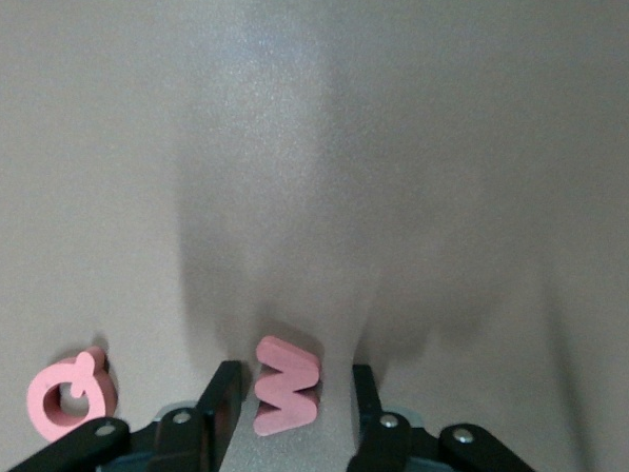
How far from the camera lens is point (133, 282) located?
6.30 inches

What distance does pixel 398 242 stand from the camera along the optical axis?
0.151 m

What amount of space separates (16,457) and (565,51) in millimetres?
265

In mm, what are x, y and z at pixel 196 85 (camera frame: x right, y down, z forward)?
(-45, -57, 155)

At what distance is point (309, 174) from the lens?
153mm

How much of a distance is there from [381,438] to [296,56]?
131mm

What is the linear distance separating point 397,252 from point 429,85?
2.43 inches

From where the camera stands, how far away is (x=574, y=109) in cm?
14.4

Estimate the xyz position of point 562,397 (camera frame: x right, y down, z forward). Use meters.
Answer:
(0.091, 0.060, 0.147)

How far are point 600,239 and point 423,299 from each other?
67 millimetres

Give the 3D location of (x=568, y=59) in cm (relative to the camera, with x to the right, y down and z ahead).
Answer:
(9.0, -6.3, 14.4)

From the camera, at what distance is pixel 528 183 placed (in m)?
0.146

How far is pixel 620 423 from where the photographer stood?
0.479 feet

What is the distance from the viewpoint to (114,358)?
162mm

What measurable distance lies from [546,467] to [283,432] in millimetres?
99

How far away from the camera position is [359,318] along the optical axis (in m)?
0.153

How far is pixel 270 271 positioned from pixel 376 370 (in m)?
0.055

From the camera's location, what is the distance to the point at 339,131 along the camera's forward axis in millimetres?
151
